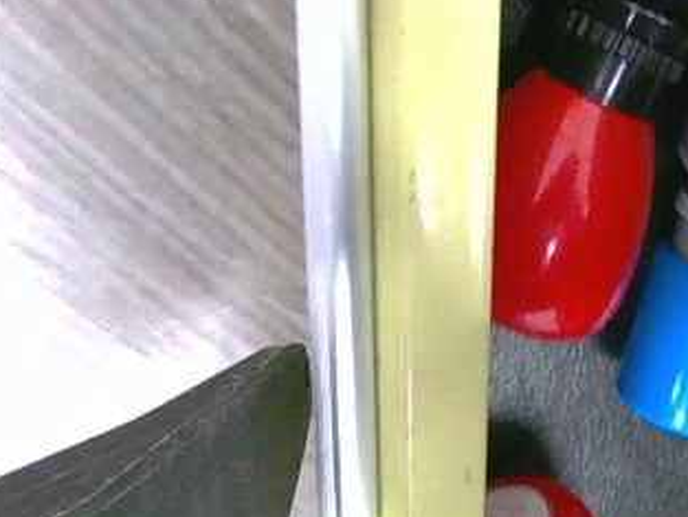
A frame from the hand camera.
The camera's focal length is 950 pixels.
**I'd like to know the distance between the spot at pixel 407,304 and the spot at pixel 286,491. [centimetres] Just the number.**
5.1

**Farther one, the spot at pixel 64,84 or the spot at pixel 645,119?**
spot at pixel 64,84

**distance from camera to the spot at pixel 407,304? [centimetres] Just the number.**
10.8

**Depth reading at the spot at pixel 392,113? [centimetres] Just the number.**
10.1

**What distance separates the spot at pixel 286,491 from the camera? [centimetres] Just the number.**
14.6

**Is the spot at pixel 242,42 or is the spot at pixel 352,269 the farther one from the camera?**
spot at pixel 242,42

